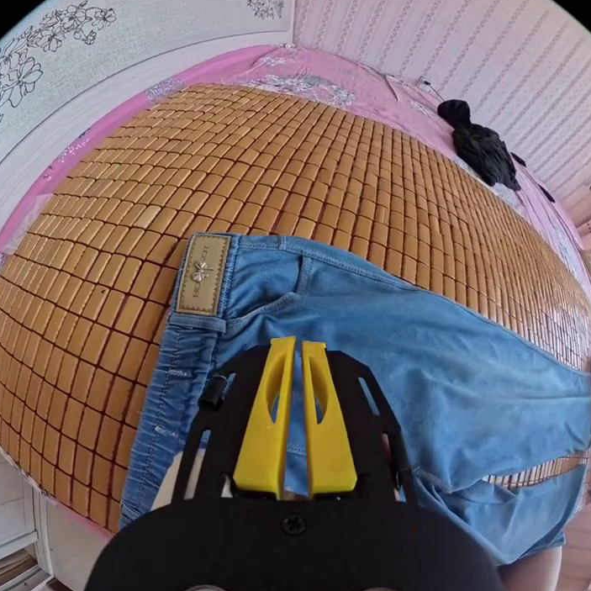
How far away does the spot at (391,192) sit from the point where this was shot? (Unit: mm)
374 millimetres.
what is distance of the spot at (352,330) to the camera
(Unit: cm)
The camera is 23.5 centimetres from the spot at (352,330).
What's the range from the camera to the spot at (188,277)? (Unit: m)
Depth: 0.227 metres.
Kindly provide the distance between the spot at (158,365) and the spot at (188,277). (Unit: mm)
About 91 millimetres.
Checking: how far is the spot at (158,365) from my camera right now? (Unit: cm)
18.8 centimetres from the camera.
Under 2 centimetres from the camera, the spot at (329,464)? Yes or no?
No
